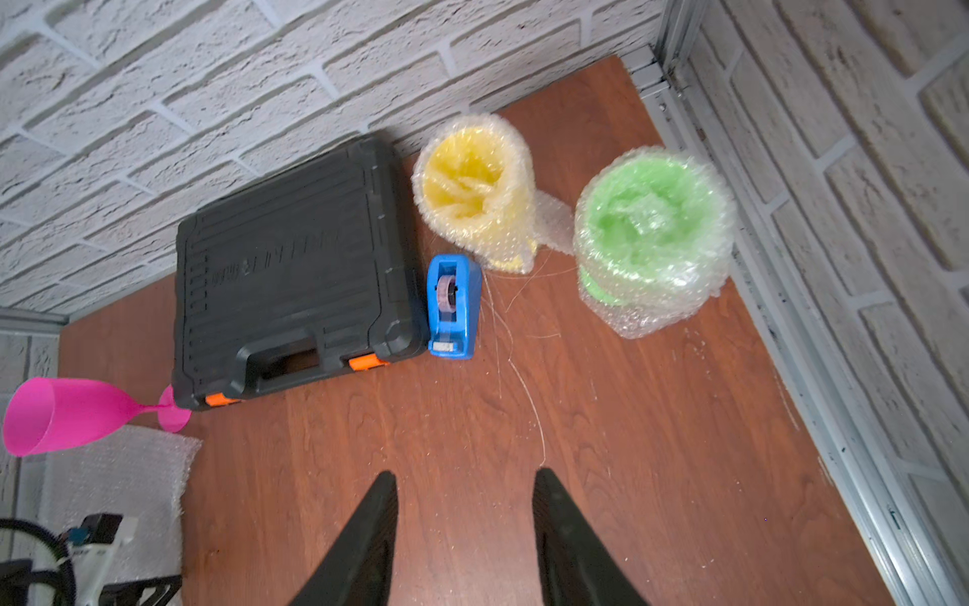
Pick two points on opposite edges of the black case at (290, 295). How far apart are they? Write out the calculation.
Real span: about 27.8 cm
Edge pixels: (262, 181), (312, 381)
Apparent span = sqrt((312 - 262)^2 + (381 - 181)^2) = 206 px
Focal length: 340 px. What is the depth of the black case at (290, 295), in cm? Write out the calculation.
Depth = focal length * real span / apparent span = 340 * 27.8 / 206 = 45.9 cm
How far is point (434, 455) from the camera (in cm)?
41.9
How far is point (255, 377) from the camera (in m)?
0.45
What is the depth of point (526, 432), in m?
0.39
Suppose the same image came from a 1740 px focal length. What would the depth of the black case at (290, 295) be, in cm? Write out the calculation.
Depth = focal length * real span / apparent span = 1740 * 27.8 / 206 = 234.8 cm
